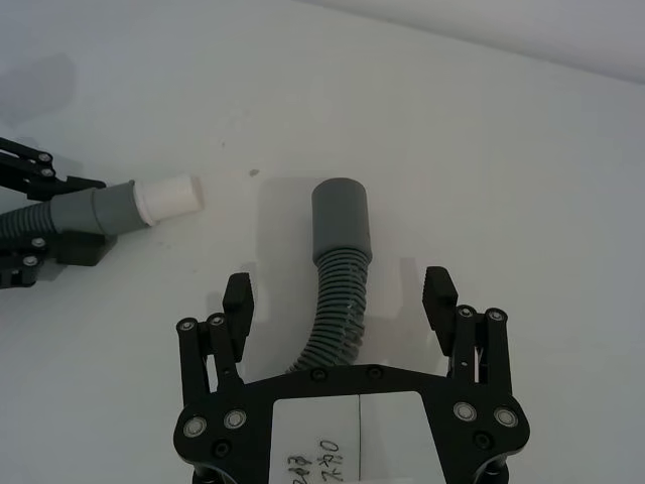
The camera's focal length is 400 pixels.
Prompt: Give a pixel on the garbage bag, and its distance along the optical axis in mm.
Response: The camera can't see the garbage bag from here.

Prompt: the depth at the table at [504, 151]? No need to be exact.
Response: about 235 mm

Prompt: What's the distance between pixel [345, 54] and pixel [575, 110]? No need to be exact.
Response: about 154 mm

